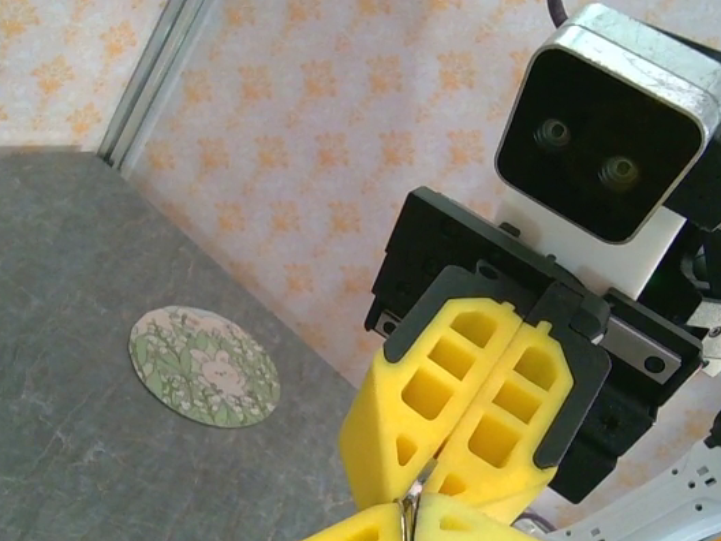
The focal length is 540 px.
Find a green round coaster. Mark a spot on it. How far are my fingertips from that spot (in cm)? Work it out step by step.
Where the fingertips would meet: at (416, 526), depth ~ 9.4 cm
Green round coaster: at (195, 359), depth ~ 60.8 cm
Forward = object depth - fingertip depth = 60.8 - 9.4 = 51.4 cm
Right of the fingertips ~ -24.4 cm
Down from the fingertips ~ 0.2 cm
Total distance = sqrt(forward**2 + right**2 + down**2) = sqrt(51.4**2 + (-24.4)**2 + 0.2**2) = 56.9 cm
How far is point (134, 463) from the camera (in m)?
0.474
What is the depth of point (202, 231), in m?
0.849
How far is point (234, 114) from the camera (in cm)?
77.2
